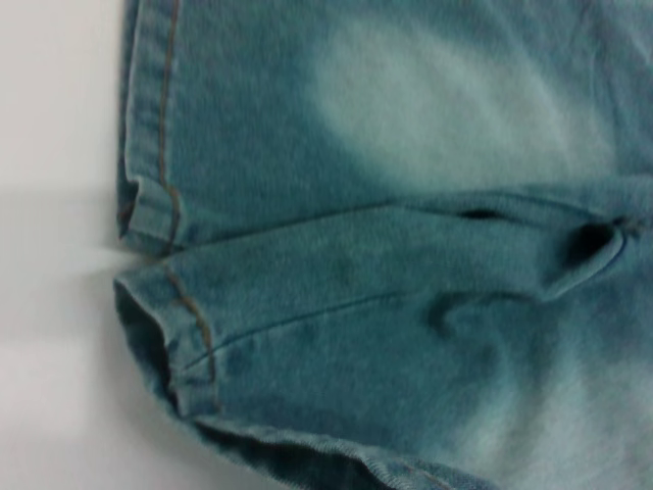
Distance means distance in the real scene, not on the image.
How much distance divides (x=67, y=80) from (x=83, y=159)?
1.41 inches

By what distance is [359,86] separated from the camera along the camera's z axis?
0.971 feet

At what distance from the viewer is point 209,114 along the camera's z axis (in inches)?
10.41

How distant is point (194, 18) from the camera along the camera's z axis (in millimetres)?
280

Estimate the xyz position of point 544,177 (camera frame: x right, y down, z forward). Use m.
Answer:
(0.111, -0.035, 0.311)

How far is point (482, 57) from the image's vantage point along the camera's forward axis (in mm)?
328

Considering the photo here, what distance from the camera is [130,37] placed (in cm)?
26.7

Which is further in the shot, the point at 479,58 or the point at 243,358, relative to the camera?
the point at 479,58

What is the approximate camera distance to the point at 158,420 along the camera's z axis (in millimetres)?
214

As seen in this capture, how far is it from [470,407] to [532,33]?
0.720 feet

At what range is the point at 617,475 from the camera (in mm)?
257

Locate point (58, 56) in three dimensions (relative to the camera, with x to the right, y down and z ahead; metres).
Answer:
(-0.104, -0.077, 0.251)

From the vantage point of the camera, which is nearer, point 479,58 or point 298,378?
point 298,378

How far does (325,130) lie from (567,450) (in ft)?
0.546

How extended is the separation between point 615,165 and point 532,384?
0.477 feet

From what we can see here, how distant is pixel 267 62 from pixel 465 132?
0.101m

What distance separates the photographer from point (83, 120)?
245 millimetres

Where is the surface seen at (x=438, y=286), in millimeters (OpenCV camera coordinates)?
(48, 16, 250)

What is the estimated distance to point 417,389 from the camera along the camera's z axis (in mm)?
236

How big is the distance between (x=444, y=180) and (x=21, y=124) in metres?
0.179
